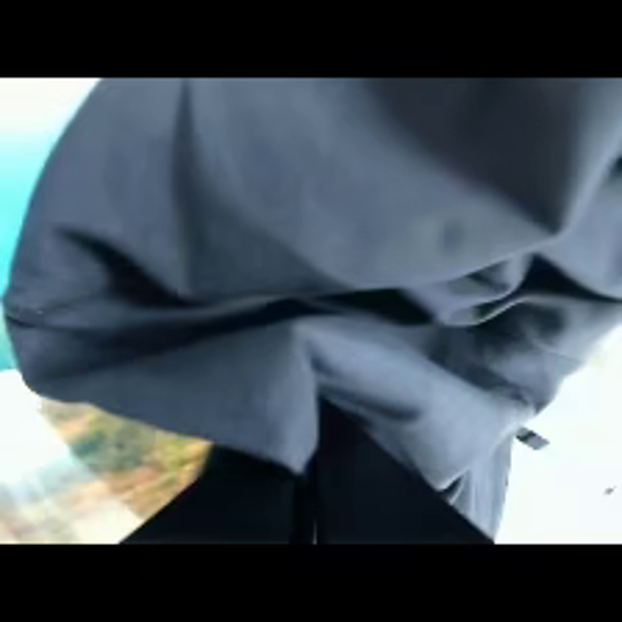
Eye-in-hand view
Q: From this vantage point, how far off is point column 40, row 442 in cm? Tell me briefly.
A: Estimated at 15.0 centimetres.
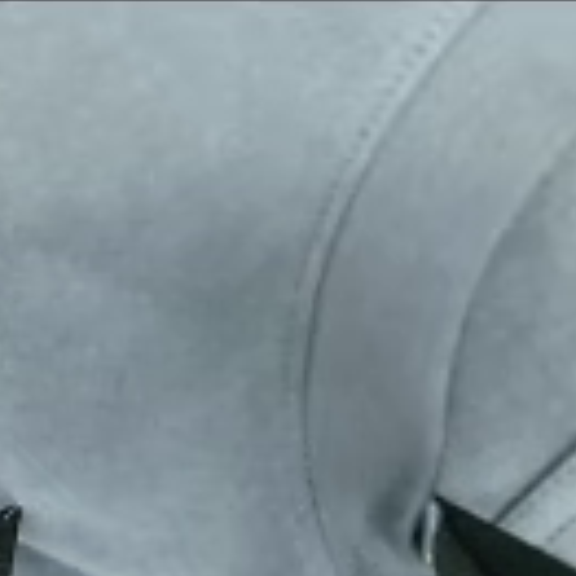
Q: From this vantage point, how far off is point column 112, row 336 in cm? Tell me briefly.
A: Estimated at 13.9 centimetres.
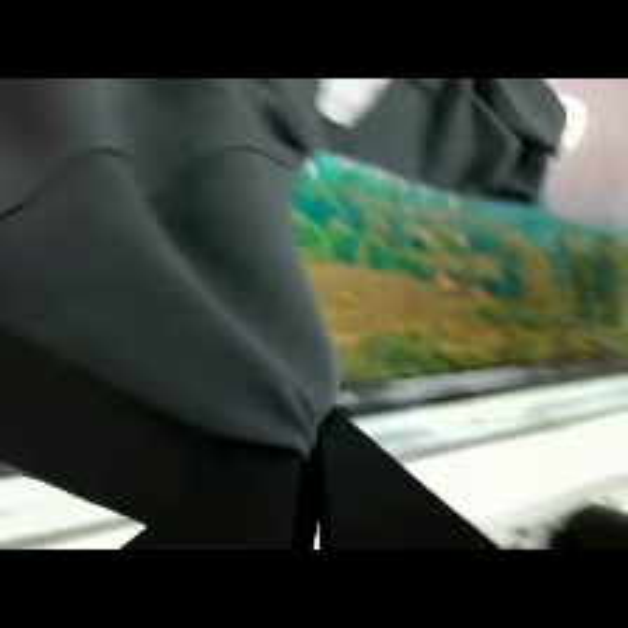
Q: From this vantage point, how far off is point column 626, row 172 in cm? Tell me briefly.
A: Estimated at 61.2 centimetres.
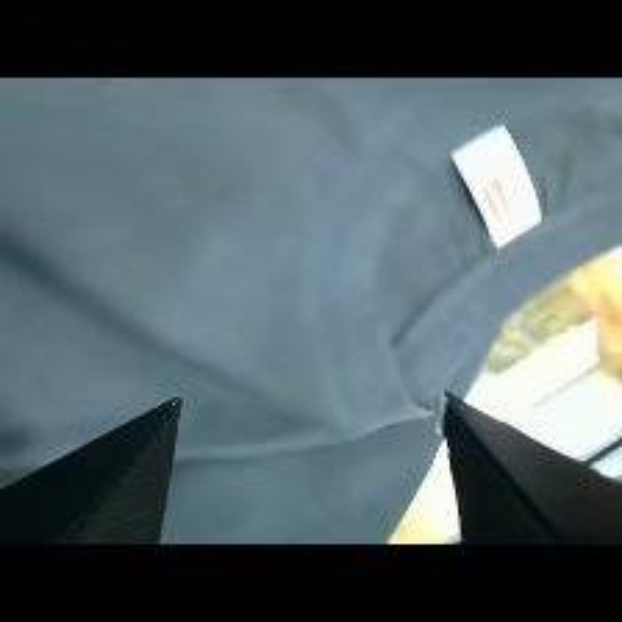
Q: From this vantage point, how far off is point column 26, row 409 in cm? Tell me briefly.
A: Estimated at 23.3 centimetres.
